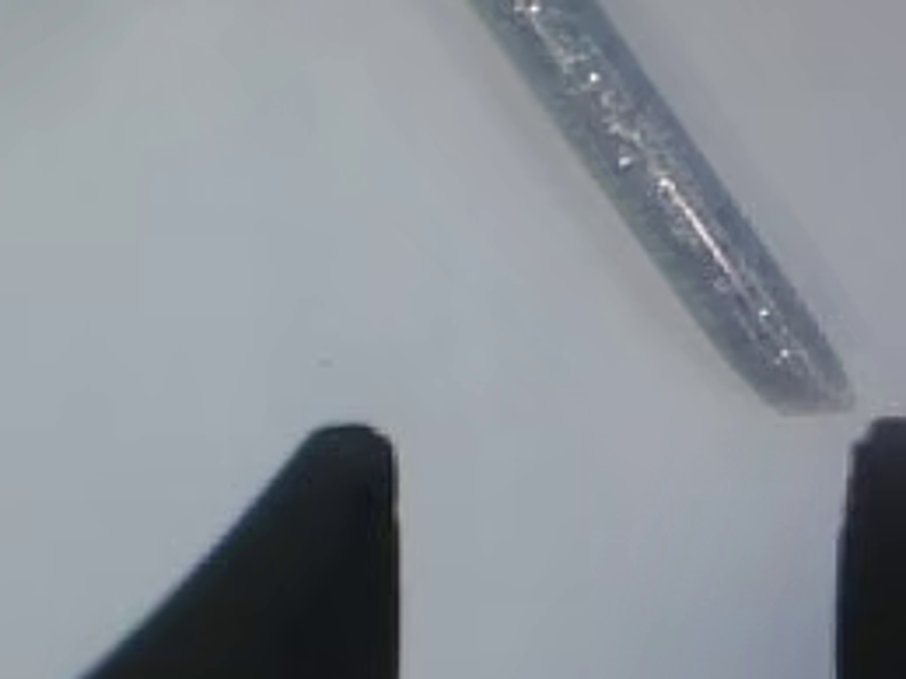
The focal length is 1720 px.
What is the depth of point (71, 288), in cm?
23.8
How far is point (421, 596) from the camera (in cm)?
25.9
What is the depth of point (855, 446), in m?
0.270
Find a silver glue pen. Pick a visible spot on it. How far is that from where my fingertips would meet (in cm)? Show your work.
Where the fingertips would meet: pixel (624, 544), depth ≈ 12.0 cm
Silver glue pen: pixel (564, 43), depth ≈ 23.6 cm
Ahead = object depth - fingertip depth = 23.6 - 12.0 = 11.6 cm
Right of the fingertips ≈ -0.6 cm
Down from the fingertips ≈ -3.8 cm
Straight-line distance = √(ahead² + right² + down²) = √(11.6² + (-0.6)² + (-3.8)²) = 12.2 cm
